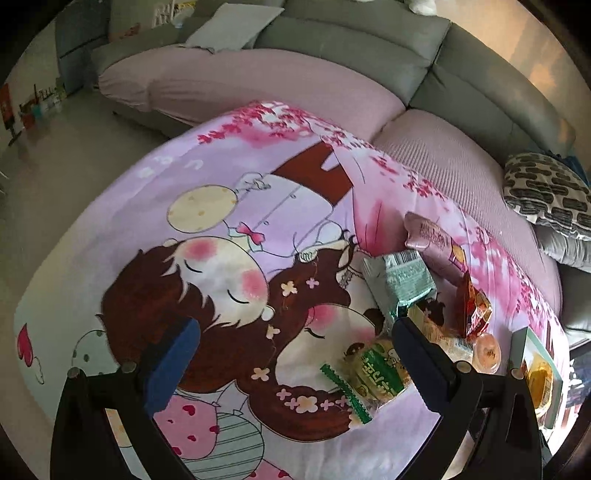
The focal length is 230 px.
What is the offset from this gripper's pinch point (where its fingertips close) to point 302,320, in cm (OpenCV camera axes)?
(0.7, 1.9, 4.7)

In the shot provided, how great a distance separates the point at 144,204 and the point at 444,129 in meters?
0.780

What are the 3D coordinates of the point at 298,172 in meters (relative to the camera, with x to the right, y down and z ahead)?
(0.005, -0.091, 0.243)

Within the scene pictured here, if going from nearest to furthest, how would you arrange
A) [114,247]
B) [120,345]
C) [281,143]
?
1. [120,345]
2. [114,247]
3. [281,143]

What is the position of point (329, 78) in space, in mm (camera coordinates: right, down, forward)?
(102, -513, 511)

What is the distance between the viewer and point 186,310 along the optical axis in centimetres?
15.8

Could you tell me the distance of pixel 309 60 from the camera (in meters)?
0.586

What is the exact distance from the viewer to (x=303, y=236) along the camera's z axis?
0.677ft

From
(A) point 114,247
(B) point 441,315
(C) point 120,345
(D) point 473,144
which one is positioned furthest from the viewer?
(D) point 473,144

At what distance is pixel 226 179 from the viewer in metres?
0.220

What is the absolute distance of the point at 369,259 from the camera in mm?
200

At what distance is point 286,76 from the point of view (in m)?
0.468

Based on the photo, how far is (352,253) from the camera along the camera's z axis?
21.3cm

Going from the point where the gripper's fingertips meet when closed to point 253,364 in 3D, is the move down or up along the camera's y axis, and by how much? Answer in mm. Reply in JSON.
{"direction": "down", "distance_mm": 47}

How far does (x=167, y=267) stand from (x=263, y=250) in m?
0.084

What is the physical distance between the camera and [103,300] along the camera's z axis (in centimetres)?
14.0

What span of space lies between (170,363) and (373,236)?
0.212m

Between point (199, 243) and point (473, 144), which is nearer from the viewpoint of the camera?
point (199, 243)

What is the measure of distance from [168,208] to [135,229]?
1.54 inches

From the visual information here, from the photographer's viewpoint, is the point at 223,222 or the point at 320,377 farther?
the point at 223,222

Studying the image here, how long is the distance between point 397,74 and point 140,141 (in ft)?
3.749

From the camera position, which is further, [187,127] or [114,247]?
[187,127]

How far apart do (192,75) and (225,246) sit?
62.8 centimetres

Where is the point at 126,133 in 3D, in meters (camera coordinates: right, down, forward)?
(-0.878, -0.632, 0.813)

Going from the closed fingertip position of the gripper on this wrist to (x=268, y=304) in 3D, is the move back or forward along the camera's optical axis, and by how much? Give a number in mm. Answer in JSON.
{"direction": "forward", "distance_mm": 48}

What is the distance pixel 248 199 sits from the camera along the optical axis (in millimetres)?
211

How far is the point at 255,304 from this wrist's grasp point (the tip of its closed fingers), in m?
0.055
